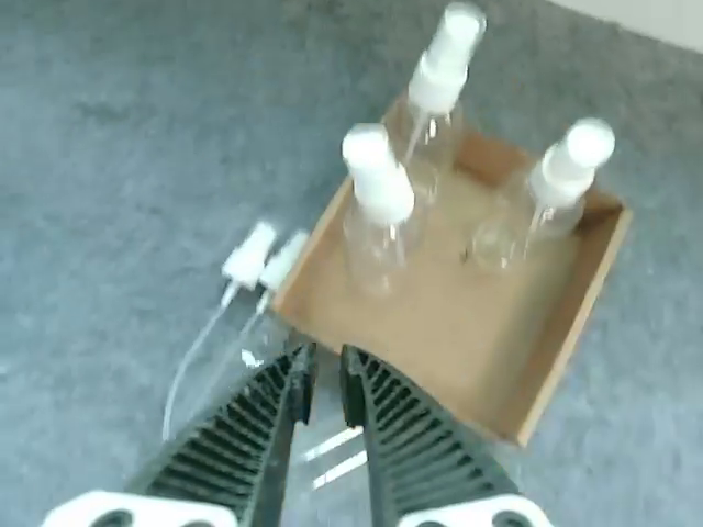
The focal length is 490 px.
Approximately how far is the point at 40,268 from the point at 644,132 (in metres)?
0.41

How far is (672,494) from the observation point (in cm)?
27.7

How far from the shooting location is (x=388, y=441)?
0.324 feet

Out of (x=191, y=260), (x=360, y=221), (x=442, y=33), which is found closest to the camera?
(x=442, y=33)

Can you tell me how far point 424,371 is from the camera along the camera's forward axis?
0.29 m

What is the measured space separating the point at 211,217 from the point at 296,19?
0.533 feet

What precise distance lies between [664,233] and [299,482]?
27.1cm

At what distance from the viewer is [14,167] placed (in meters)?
0.34

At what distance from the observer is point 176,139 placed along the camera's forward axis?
340 millimetres

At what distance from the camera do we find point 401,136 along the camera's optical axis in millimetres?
259

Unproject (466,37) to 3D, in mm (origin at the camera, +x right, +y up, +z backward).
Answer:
(40, 89, -195)

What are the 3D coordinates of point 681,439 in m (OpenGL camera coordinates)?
(0.182, -0.101, -0.284)

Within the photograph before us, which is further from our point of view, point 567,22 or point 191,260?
point 567,22

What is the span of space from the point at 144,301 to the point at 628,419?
11.76 inches

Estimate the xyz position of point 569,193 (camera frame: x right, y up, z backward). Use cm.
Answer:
(8.4, 2.9, -20.3)

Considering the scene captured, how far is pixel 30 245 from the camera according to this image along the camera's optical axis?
322mm

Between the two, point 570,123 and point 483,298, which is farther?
point 570,123

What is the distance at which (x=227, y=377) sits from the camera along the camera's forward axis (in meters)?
0.30

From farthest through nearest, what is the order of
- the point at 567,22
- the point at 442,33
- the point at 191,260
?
the point at 567,22
the point at 191,260
the point at 442,33

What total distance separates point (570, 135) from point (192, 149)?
0.25 meters

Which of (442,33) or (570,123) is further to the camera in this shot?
(570,123)

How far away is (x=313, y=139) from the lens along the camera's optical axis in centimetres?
33.8

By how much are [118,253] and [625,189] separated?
331 millimetres
